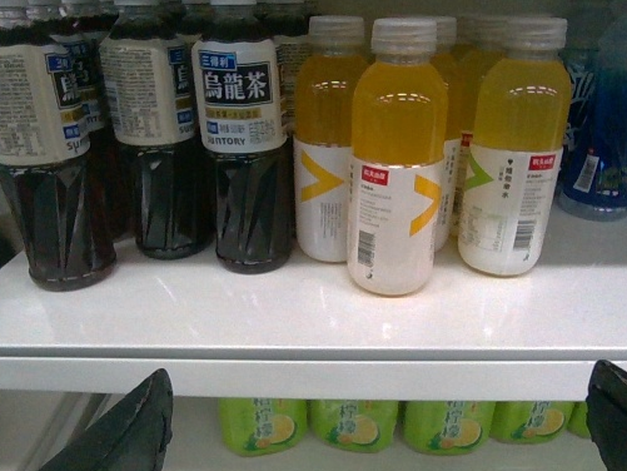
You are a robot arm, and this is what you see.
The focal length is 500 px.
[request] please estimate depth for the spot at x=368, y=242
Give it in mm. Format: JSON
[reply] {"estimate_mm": 354}
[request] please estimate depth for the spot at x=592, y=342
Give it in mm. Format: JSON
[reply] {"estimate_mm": 324}
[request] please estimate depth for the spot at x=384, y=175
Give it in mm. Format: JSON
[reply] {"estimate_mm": 328}
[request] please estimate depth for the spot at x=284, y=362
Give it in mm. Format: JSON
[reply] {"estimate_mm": 321}
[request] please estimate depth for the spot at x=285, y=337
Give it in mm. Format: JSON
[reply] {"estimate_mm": 336}
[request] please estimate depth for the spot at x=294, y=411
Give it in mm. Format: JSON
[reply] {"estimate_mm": 530}
